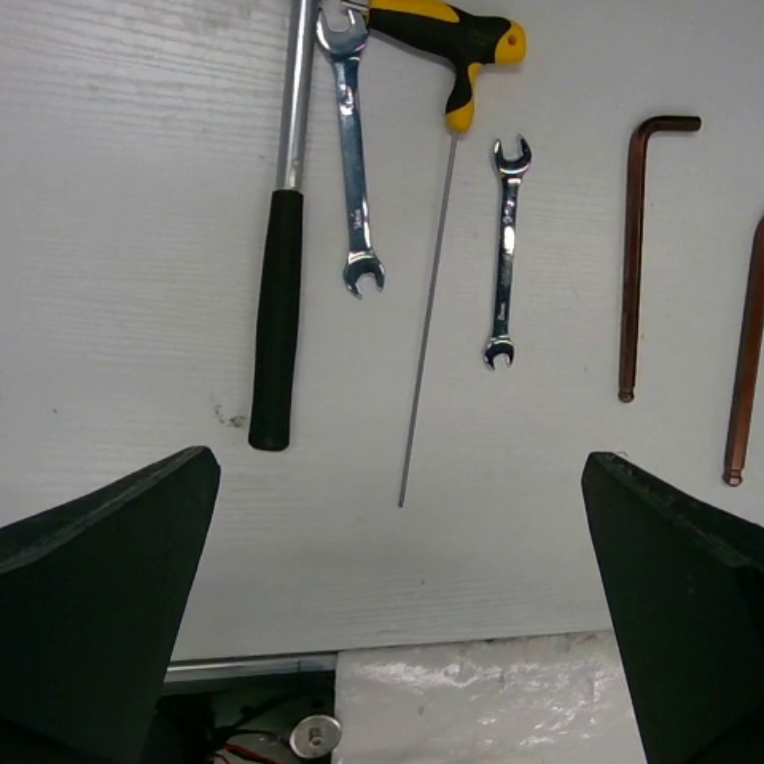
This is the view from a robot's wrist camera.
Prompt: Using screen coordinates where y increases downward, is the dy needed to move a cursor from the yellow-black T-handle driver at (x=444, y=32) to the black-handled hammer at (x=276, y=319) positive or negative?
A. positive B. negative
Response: A

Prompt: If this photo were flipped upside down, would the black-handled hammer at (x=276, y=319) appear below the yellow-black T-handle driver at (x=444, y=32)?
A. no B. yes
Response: A

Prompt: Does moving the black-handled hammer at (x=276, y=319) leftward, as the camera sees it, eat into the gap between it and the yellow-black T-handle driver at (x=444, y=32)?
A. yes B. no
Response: B

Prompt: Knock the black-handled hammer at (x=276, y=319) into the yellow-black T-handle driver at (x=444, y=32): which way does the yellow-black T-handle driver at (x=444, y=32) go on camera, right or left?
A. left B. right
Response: B

